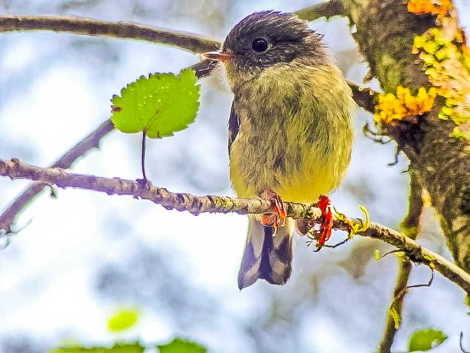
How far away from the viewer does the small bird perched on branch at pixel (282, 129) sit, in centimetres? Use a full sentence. Looking through the camera, the small bird perched on branch at pixel (282, 129) is about 35.6cm away.
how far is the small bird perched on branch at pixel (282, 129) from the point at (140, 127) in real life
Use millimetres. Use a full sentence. Going straight from the point at (140, 127) to the small bird perched on branch at pixel (282, 129) covers 117mm.
